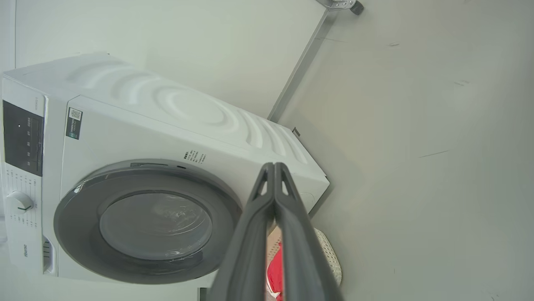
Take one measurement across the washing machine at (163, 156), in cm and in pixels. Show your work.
Real span ≈ 69.4 cm
Endpoints: (157, 283), (168, 79)
Span in the image = √((168 - 157)² + (283 - 79)²) = 204 px
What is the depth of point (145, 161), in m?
0.47
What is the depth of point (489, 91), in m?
0.39
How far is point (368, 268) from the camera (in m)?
0.49
